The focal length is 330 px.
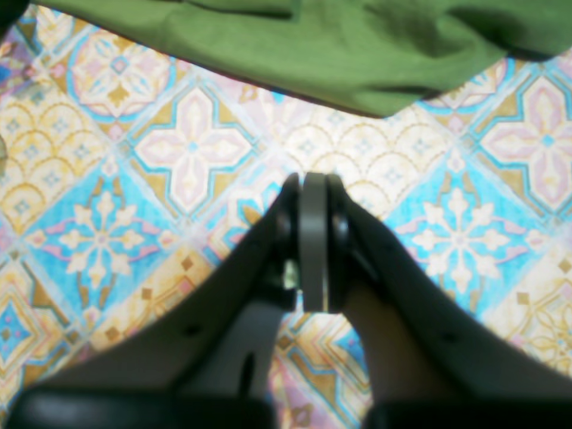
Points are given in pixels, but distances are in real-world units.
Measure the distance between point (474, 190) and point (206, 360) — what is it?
0.21 m

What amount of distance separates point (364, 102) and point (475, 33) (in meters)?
0.09

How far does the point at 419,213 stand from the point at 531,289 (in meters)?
0.08

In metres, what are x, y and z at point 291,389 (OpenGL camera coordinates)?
(0.004, -0.110, -0.204)

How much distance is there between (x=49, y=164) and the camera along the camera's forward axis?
0.25 metres

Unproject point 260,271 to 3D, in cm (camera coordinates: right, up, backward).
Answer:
(-0.6, -1.3, -7.6)

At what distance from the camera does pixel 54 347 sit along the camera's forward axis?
0.23 metres

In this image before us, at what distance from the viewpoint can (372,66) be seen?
0.691 feet

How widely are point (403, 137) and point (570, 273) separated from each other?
0.446 ft

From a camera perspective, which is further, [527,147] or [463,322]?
[527,147]

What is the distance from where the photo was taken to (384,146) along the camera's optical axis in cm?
21.7

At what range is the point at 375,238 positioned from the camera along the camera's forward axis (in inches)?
3.26

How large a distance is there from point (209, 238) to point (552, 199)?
22.7cm

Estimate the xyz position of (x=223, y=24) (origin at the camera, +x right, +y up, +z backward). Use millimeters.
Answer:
(-44, 135, -236)

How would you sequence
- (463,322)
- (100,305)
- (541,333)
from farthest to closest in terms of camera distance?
(100,305), (541,333), (463,322)

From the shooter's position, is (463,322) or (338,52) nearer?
(463,322)

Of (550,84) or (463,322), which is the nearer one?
(463,322)

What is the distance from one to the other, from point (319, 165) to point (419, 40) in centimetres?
10.6

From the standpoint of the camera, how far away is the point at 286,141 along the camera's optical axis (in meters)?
0.23

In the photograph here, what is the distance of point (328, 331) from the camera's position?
0.673 ft

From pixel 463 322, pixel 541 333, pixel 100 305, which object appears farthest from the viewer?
pixel 100 305

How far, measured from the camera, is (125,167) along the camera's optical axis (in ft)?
0.80

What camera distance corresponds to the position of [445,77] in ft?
0.67
